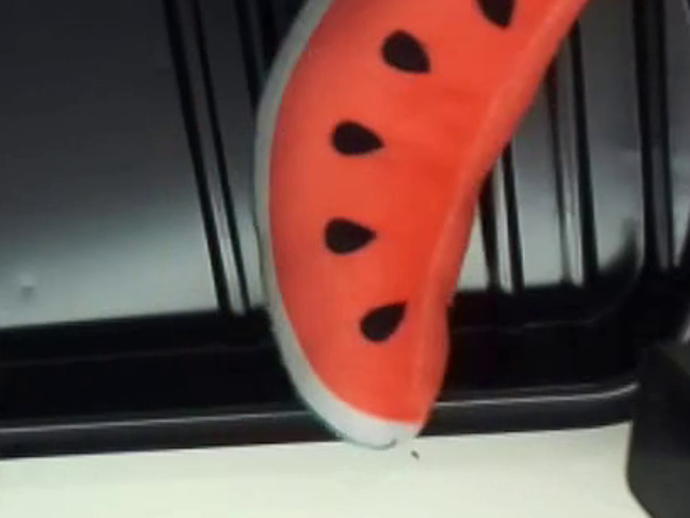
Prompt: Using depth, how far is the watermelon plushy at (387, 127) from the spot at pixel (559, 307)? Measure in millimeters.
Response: About 91 mm apart.

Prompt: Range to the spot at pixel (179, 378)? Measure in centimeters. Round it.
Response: Roughly 34 cm from the viewpoint.

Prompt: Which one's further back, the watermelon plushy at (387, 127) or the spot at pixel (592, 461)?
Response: The spot at pixel (592, 461) is more distant.

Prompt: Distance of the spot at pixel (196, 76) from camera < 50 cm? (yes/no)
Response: yes

